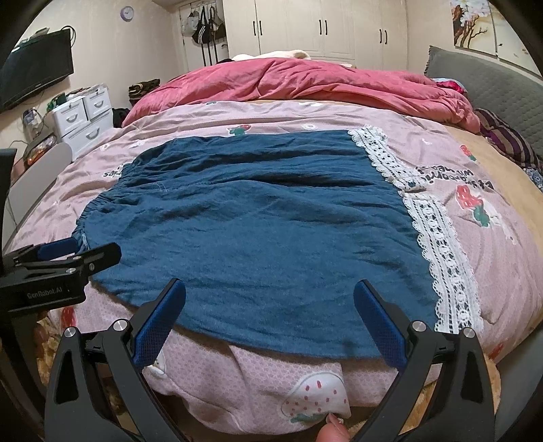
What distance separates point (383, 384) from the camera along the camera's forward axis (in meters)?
0.106

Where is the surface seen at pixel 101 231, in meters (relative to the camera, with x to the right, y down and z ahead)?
(-0.209, 0.009, 0.197)

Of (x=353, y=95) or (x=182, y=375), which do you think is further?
(x=353, y=95)

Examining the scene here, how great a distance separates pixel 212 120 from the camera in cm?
48.5

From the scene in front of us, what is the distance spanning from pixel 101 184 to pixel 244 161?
32.3 cm

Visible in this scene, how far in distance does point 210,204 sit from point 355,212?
0.507ft

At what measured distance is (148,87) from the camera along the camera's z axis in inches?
63.74

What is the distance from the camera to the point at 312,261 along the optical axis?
16.9 cm

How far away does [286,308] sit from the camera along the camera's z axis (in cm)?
14.2

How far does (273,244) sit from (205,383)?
133mm

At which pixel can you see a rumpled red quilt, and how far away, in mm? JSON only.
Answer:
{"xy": [305, 81], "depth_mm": 685}

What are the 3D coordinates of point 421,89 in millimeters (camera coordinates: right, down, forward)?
(730, -645, 639)

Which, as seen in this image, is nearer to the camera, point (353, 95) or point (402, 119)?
point (402, 119)

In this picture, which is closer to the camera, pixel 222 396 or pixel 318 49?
pixel 222 396

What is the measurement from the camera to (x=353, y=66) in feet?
3.925

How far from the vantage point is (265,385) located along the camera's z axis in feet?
0.364

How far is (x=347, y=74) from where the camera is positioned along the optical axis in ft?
2.244

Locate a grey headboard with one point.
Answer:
(488, 78)

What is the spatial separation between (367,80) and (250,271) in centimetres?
92.5
